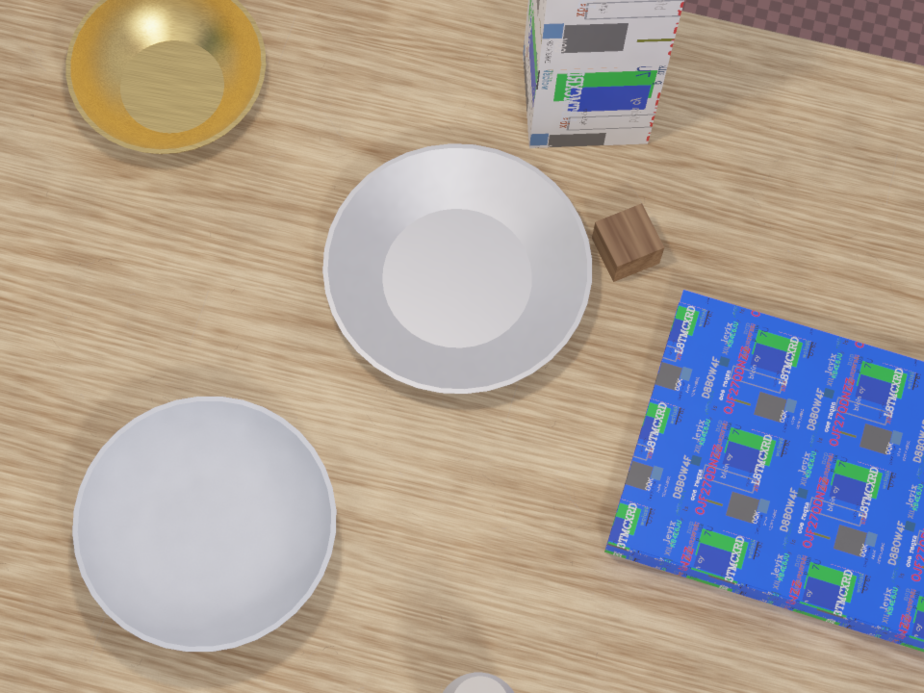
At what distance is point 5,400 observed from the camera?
1154 millimetres

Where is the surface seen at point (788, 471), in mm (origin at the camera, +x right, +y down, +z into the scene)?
(195, 74, 1124)

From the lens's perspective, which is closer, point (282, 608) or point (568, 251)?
point (282, 608)

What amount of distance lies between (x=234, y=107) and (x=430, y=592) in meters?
0.338

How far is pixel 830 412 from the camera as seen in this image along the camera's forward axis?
1137 mm

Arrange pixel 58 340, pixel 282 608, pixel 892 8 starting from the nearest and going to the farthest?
pixel 282 608
pixel 58 340
pixel 892 8

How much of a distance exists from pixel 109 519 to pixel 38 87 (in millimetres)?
301

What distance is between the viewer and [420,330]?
117.0 cm

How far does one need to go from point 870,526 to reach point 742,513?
0.076 m

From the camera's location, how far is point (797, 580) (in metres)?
1.101

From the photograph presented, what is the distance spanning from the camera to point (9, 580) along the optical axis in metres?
1.117

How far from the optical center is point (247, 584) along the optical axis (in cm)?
111.5

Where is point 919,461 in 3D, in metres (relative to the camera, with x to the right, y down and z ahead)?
(0.274, 0.069, 1.127)

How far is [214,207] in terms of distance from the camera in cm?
120.0

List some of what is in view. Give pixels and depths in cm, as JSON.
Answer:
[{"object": "block", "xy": [628, 243], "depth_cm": 116.9}]

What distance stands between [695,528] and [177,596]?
308 millimetres

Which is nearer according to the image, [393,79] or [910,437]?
[910,437]

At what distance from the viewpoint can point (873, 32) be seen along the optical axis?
203.9 centimetres
